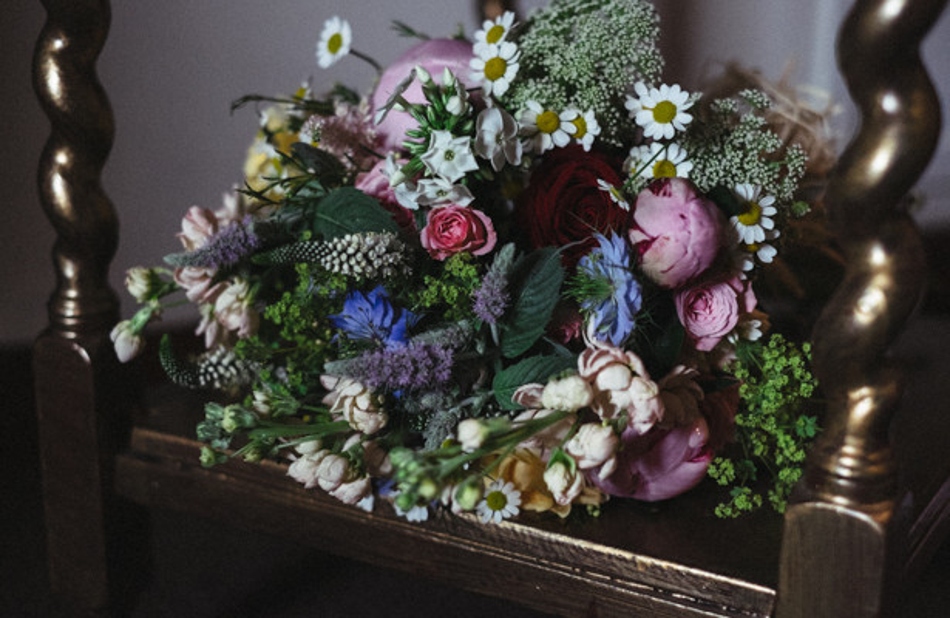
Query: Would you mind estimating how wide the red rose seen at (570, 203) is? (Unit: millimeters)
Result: That'd be about 64 millimeters.
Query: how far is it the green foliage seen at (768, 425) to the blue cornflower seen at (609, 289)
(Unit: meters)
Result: Roughly 0.118 meters in a straight line.
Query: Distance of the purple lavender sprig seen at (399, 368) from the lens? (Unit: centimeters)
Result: About 70.0 centimeters from the camera.
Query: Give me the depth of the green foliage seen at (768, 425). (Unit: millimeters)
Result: The camera is 729 millimeters from the green foliage seen at (768, 425).
